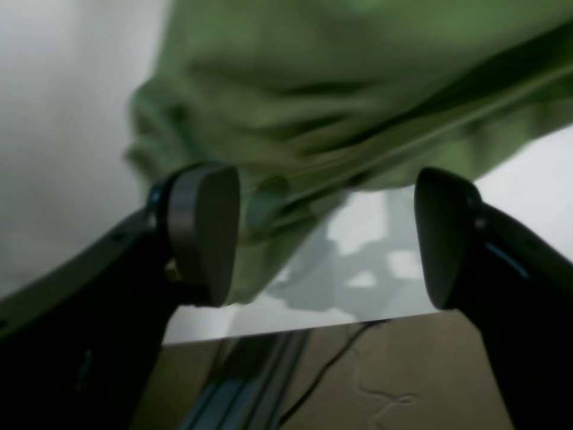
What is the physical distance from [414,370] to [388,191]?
1.043m

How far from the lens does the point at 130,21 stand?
8.00 inches

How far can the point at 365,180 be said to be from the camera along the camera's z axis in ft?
0.541

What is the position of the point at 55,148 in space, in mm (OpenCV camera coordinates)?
(-163, -47, 251)

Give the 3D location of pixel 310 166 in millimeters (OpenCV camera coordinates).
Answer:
(12, -24, 162)

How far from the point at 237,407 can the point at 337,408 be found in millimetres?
1029

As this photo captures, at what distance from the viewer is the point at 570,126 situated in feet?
0.501

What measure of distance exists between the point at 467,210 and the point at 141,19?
0.697ft

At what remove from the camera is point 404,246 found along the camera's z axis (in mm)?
200

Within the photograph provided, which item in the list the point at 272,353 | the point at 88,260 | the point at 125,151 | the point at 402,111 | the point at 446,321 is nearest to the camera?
the point at 88,260

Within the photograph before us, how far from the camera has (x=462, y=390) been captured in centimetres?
100.1

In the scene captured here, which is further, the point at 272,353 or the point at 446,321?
the point at 446,321

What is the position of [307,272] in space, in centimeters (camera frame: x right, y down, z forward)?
(1.5, 3.9, 22.6)

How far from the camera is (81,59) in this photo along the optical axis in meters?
0.221

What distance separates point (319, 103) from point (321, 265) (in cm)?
10.6

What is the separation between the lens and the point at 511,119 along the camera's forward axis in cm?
15.7

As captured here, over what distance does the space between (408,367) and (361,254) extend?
3.284 ft

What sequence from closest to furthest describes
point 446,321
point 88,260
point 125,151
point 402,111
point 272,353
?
point 88,260
point 402,111
point 125,151
point 272,353
point 446,321

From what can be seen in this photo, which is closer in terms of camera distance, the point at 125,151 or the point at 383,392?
the point at 125,151

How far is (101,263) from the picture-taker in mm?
68

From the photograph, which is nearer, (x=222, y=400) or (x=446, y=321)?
(x=222, y=400)

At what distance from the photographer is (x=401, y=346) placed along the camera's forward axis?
1.002m

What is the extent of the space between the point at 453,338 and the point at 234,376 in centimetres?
86.4
